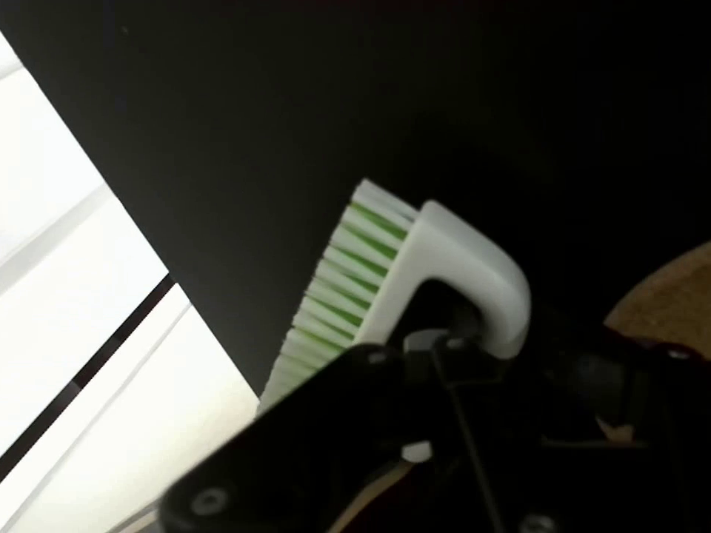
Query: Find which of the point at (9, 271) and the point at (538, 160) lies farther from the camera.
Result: The point at (9, 271)
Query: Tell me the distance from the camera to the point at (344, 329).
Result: 6.9 in
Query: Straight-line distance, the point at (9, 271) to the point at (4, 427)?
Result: 6.9 in
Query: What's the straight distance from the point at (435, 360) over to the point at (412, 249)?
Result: 1.7 in
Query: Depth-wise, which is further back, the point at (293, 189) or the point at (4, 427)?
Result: The point at (4, 427)
